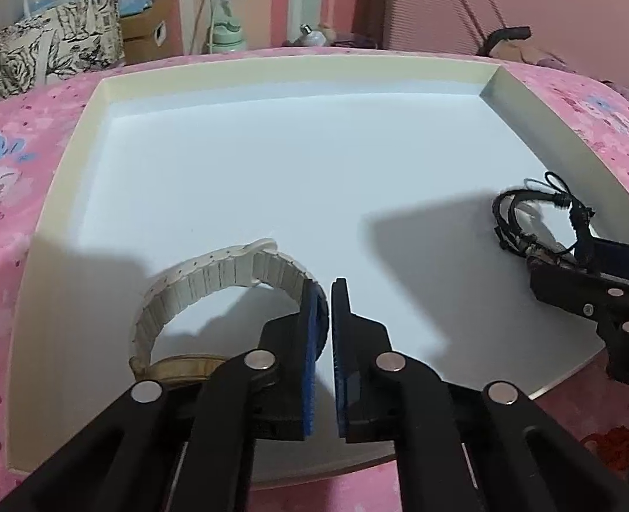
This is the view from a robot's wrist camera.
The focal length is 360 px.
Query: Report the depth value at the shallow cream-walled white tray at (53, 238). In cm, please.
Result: Maybe 13.6 centimeters.
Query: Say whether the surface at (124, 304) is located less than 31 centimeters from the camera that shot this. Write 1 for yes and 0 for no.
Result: 1
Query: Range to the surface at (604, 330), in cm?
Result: 11.2 centimeters, roughly.
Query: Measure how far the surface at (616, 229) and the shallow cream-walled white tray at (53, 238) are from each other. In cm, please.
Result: About 32.7 centimeters, straight-line.
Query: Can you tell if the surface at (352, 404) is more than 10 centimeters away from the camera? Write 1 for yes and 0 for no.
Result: 0
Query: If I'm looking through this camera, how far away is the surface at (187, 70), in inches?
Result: The depth is 8.4 inches.
